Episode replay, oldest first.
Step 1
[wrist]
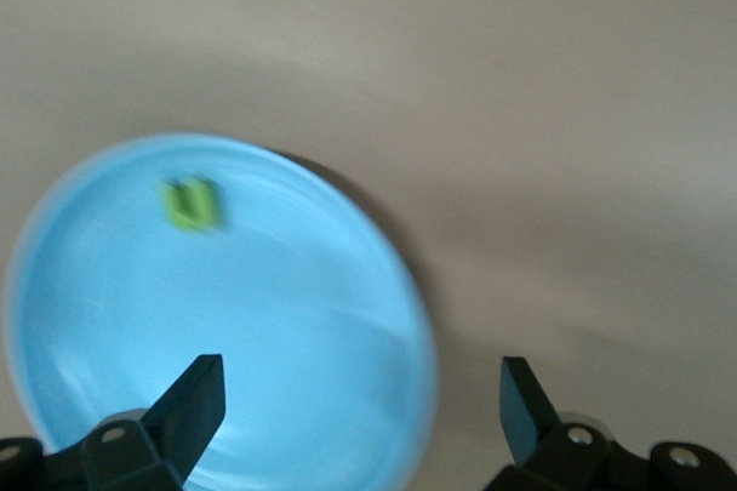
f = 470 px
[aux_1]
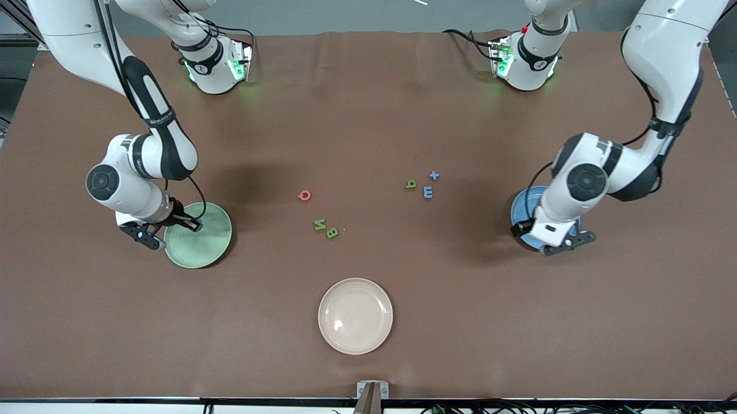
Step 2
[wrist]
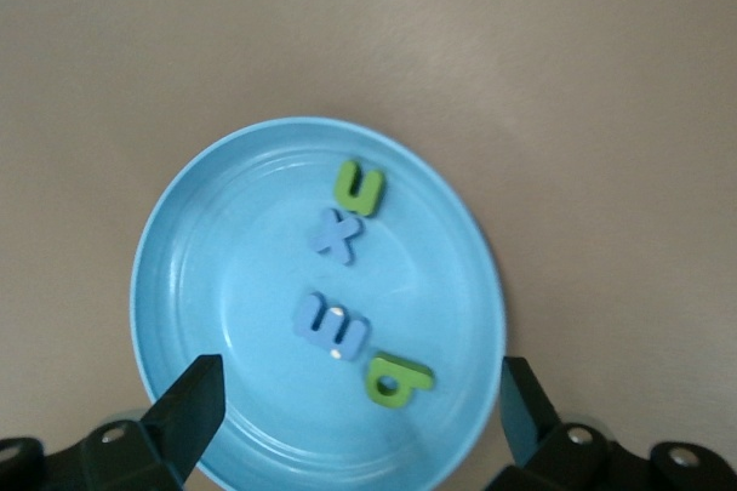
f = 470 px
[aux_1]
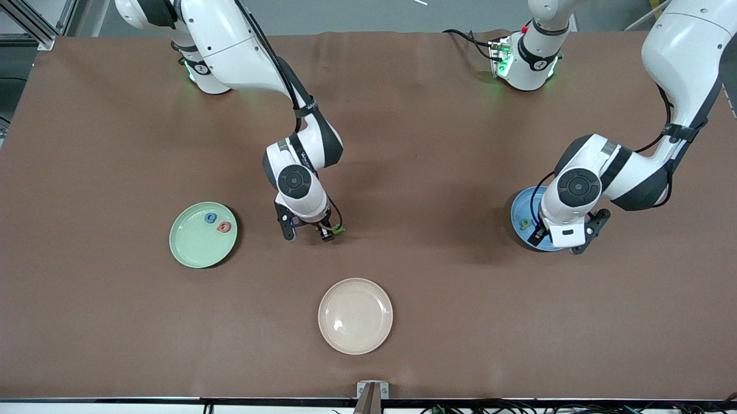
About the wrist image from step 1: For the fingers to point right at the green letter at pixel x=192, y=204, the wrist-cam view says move up.
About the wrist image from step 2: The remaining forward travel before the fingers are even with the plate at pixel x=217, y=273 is 101mm.
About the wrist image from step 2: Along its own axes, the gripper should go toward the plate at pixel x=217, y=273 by 88mm to the left and 15mm up.
